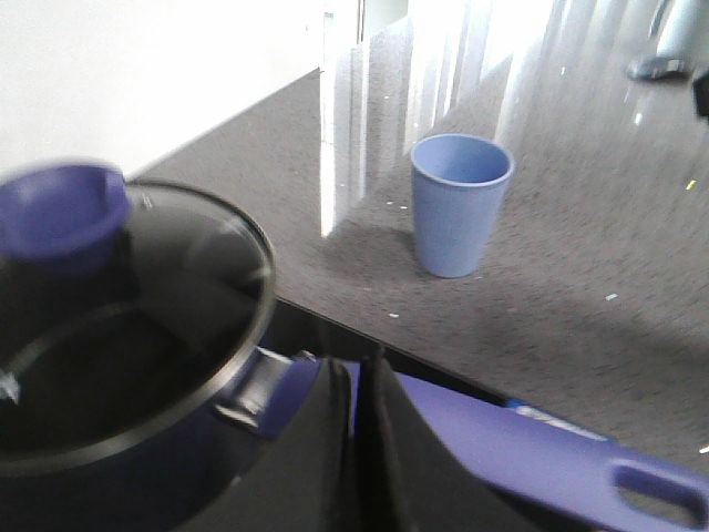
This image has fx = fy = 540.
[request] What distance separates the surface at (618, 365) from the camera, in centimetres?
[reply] ~41.4 centimetres.
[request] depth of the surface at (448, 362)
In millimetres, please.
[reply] ~414 millimetres.
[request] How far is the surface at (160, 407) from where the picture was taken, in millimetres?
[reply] ~213 millimetres.
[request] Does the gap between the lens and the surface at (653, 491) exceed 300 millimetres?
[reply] No.
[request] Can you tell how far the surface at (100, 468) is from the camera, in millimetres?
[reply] ~205 millimetres.
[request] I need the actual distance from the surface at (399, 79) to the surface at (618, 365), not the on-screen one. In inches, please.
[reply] ~21.4 inches.
